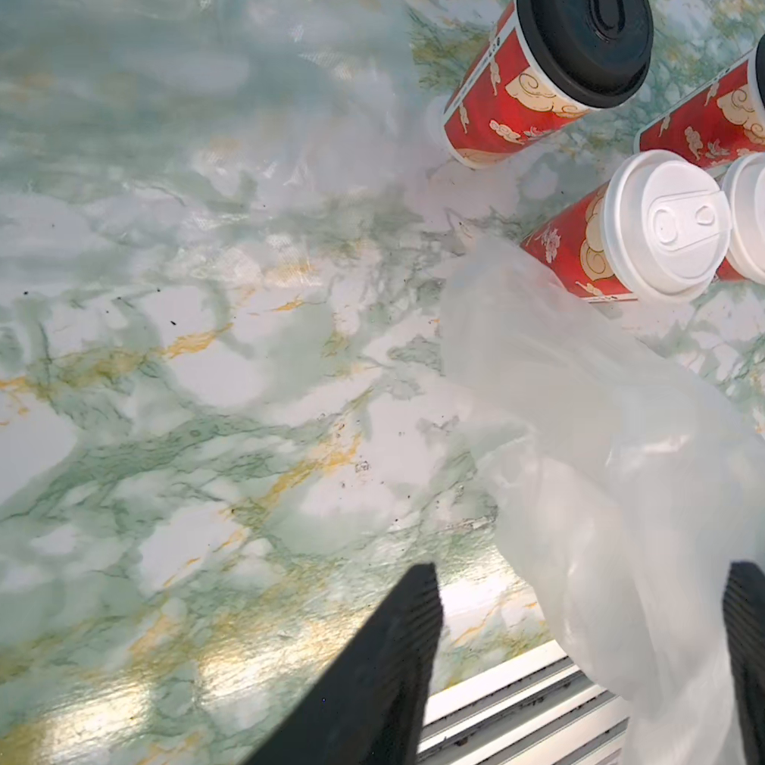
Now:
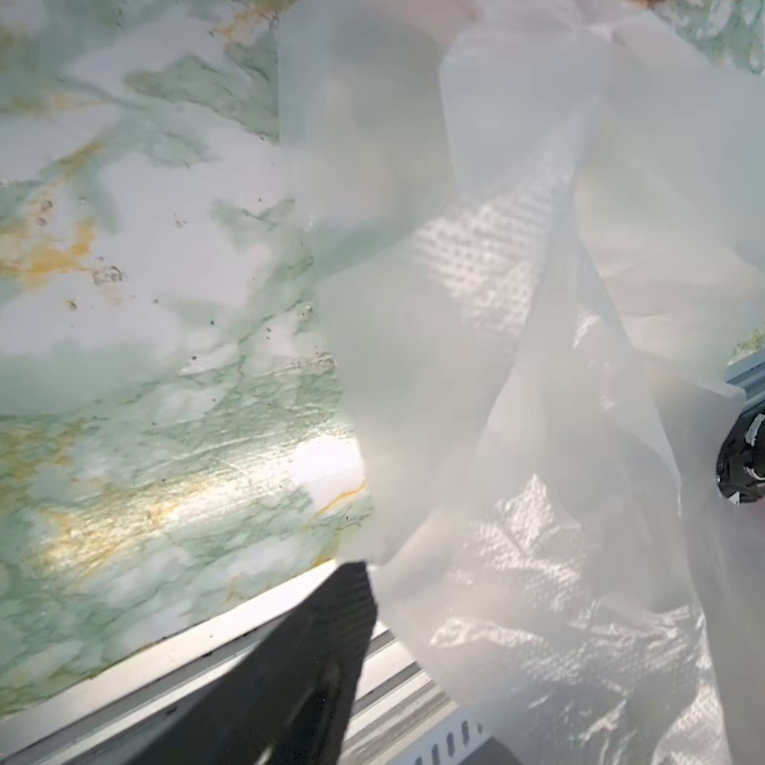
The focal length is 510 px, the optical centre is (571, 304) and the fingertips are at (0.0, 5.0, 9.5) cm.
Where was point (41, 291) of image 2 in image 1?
[330, 477]
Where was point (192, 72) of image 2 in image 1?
[418, 345]
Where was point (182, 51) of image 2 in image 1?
[415, 334]
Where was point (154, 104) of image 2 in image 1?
[398, 365]
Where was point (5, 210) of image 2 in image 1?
[323, 430]
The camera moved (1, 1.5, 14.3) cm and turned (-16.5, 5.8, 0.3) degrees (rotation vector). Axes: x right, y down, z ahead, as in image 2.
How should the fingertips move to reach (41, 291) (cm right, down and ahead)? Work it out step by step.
Match in image 1: (330, 477)
Lens distortion: small
With the camera's turn undone = (330, 477) rotated by (16.5, -5.8, -0.3) degrees = (279, 330)
Shift in x = 279 − 41 = 238 px
Pixels from centre = 279 − 571 = -292 px
Depth = (focal length × move right − pixels from centre × move ahead) ÷ shift = (510 × 1 − (-292) × 14.3) ÷ 238 = (510 − (-4175.6)) ÷ 238 = 4685.6 ÷ 238 = 19.7 cm
Right of the camera ≈ -20.6 cm
Down from the camera ≈ -0.4 cm
Offset = (right, down, depth) − fingertips = (-20.6, -0.4, 19.7) − (0.0, 5.0, 9.5) = (-20.6, -5.4, 10.2) cm
Between the fingers? no
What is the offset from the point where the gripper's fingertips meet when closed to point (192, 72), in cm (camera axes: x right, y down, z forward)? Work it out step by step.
Match in image 1: (418, 345)
Lens distortion: small
With the camera's turn undone = (418, 345) rotated by (16.5, -5.8, -0.3) degrees = (356, 196)
Shift in x = 356 − 192 = 164 px
Pixels from centre = 356 − 571 = -215 px
Depth = (focal length × move right − pixels from centre × move ahead) ÷ shift = (510 × 1 − (-215) × 14.3) ÷ 164 = (510 − (-3074.5)) ÷ 164 = 3584.5 ÷ 164 = 21.9 cm
Right of the camera ≈ -16.4 cm
Down from the camera ≈ -9.3 cm
Offset = (right, down, depth) − fingertips = (-16.4, -9.3, 21.9) − (0.0, 5.0, 9.5) = (-16.4, -14.3, 12.4) cm
Between the fingers? no
